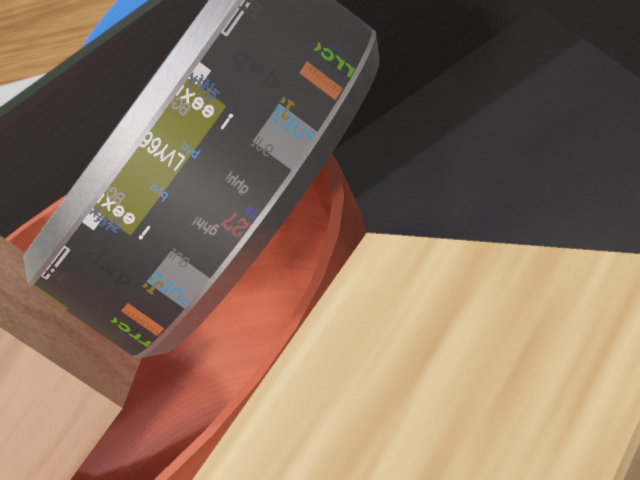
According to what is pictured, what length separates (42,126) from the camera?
0.439 m

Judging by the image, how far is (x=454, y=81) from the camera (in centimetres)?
45.3

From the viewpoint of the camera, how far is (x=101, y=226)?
0.268 meters

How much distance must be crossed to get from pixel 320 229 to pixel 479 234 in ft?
0.159

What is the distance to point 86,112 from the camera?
0.440 meters

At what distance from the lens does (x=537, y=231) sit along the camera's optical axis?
36.4 centimetres

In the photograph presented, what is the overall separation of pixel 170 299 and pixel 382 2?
0.653ft

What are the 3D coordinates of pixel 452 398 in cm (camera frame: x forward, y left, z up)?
(19.0, -1.7, -2.1)

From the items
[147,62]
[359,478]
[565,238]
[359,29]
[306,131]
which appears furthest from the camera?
[147,62]

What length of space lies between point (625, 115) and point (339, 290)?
18.8 centimetres

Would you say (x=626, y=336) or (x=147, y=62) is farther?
(x=147, y=62)

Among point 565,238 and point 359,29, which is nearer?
point 359,29

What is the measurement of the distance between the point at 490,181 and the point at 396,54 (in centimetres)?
7.7

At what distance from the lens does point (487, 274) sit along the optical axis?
8.23 inches

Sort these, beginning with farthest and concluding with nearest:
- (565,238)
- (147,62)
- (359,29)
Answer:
1. (147,62)
2. (565,238)
3. (359,29)

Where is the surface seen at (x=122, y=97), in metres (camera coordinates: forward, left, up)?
(0.441, 0.060, 0.043)

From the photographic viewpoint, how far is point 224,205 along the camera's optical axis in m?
0.266

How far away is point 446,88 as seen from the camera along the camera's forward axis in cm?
45.2

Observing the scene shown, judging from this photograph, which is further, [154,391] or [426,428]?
[154,391]

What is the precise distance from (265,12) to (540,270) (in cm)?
9.2

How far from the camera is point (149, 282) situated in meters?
0.273

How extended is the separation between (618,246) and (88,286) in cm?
13.0

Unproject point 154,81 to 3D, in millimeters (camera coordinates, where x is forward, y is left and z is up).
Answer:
(265, 30, 29)
